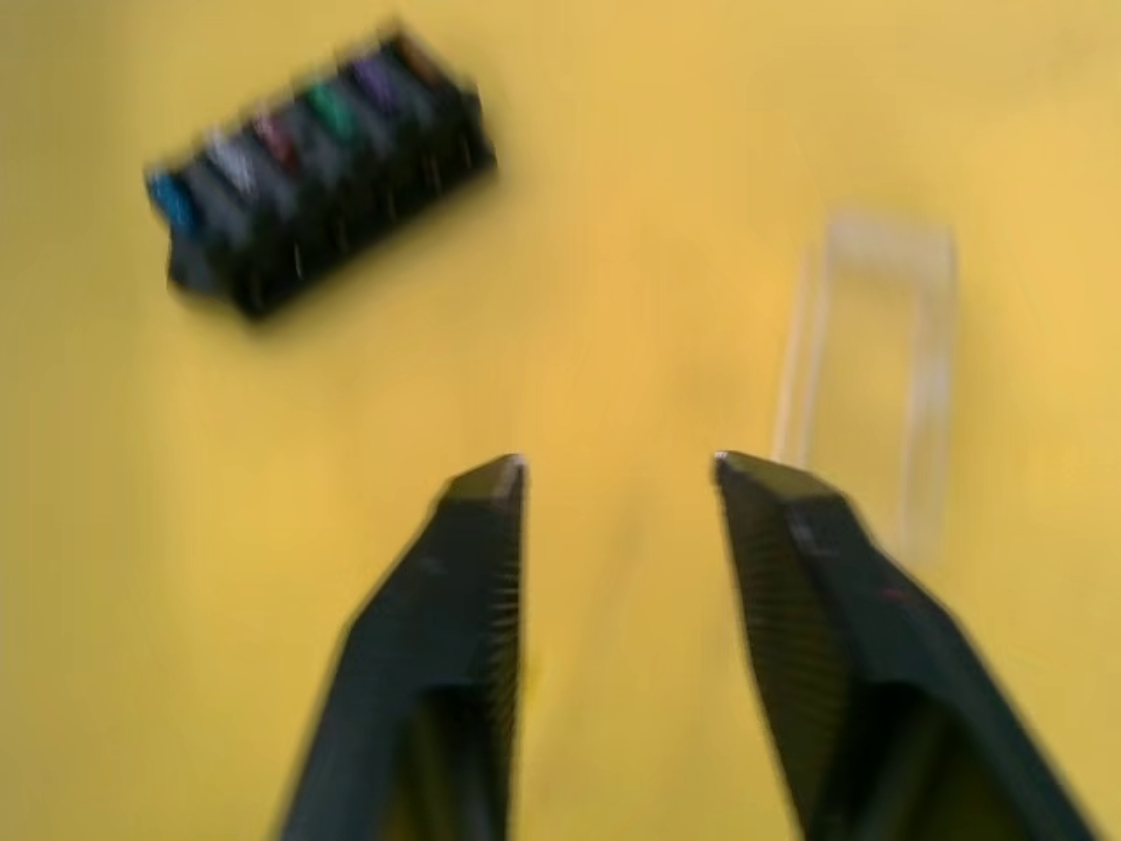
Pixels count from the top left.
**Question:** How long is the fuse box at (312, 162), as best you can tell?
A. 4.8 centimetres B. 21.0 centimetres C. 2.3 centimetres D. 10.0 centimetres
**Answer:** D

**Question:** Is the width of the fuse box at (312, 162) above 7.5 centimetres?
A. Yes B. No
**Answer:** B

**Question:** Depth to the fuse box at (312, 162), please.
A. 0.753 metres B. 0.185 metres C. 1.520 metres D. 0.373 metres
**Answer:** B

